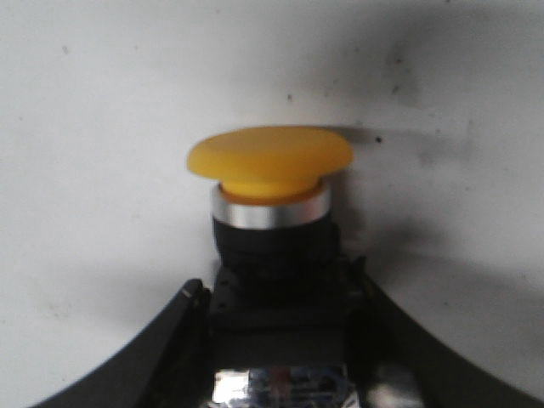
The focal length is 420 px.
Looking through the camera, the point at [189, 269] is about 5 in away.
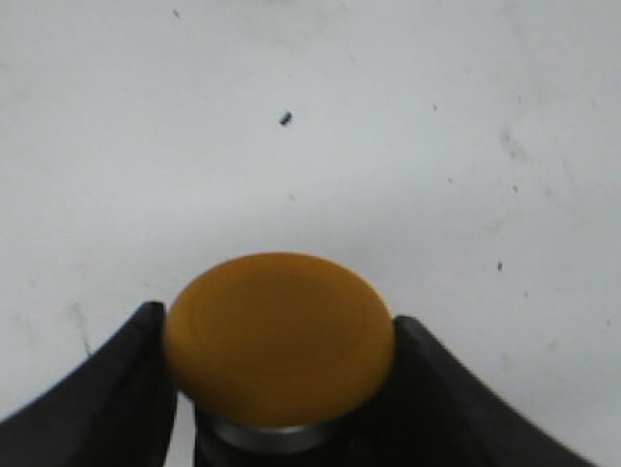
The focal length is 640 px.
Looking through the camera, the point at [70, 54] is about 10 in away.
